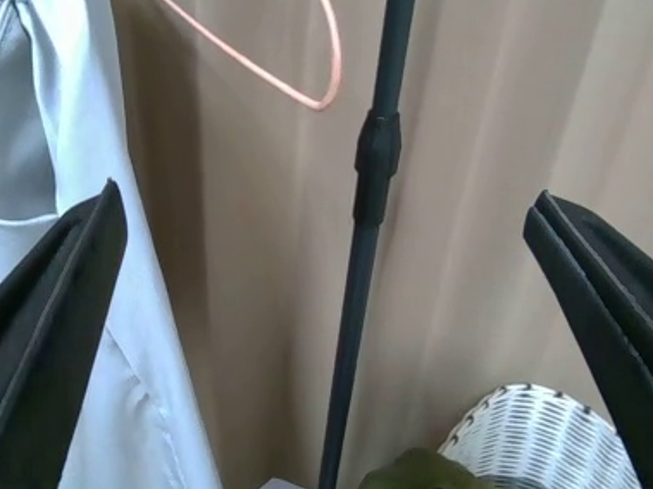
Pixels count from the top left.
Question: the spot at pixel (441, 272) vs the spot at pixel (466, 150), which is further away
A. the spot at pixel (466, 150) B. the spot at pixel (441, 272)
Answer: B.

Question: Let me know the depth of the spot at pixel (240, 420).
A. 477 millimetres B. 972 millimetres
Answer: B.

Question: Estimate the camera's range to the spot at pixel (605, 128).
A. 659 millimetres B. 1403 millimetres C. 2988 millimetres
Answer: A.

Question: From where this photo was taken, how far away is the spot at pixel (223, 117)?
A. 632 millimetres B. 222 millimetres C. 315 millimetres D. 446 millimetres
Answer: A.

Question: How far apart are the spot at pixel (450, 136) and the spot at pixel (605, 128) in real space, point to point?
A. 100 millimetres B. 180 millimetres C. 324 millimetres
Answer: B.

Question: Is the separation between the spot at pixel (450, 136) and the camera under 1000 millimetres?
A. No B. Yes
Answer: B.

